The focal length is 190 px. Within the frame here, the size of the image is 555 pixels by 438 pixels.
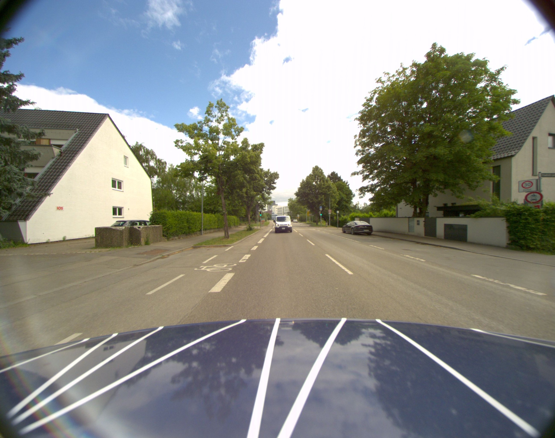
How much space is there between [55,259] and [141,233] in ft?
11.0

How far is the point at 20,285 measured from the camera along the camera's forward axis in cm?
521

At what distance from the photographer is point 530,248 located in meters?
9.34

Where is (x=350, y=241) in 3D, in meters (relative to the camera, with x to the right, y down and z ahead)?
(5.30, 1.50, 14.33)

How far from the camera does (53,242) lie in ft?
43.5

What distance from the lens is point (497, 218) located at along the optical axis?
1079 centimetres

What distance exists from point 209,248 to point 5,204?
31.7 ft

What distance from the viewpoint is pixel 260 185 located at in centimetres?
2597

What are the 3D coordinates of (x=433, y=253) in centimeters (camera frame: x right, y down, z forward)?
(785, 162, 985)

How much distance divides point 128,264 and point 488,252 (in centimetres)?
1667

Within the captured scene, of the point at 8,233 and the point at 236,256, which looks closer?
the point at 236,256

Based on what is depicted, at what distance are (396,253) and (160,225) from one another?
544 inches

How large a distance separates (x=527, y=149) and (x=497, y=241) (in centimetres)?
1107

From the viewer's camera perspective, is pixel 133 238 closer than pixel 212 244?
Yes

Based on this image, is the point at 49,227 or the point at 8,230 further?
the point at 49,227

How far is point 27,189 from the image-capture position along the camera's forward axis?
11.0 m

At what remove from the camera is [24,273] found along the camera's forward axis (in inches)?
241

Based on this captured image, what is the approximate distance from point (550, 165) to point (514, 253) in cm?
1300

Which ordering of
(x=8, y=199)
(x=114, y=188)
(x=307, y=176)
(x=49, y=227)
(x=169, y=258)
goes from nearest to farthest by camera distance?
(x=169, y=258)
(x=8, y=199)
(x=49, y=227)
(x=114, y=188)
(x=307, y=176)

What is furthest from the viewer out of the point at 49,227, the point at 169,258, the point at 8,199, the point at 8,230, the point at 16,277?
the point at 49,227

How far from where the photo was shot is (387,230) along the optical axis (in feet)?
69.7

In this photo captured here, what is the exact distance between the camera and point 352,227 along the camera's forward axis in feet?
66.0

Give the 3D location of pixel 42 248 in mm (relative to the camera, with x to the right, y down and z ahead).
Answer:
(-13772, 1597, 11373)
